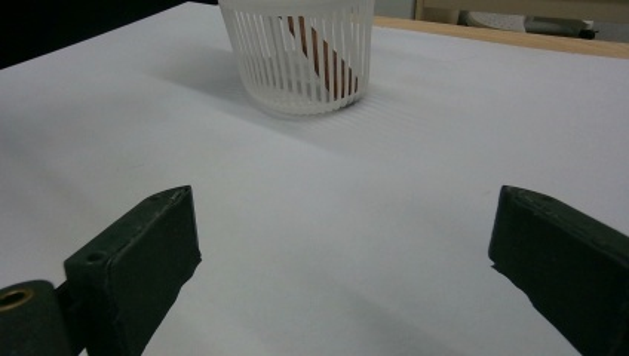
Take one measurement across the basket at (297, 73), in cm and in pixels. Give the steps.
True size ≈ 10.9 cm
Edges: (236, 57), (370, 57)
Size in the image = 370 - 236 = 134 px
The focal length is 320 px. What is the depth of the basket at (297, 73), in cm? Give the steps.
Depth = focal length × true size / size in the image = 320 × 10.9 / 134 = 26.0 cm
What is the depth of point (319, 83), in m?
0.252
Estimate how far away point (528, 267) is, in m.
0.080
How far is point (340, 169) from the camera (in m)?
0.221
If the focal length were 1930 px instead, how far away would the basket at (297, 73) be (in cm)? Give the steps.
Depth = focal length × true size / size in the image = 1930 × 10.9 / 134 = 157.0 cm
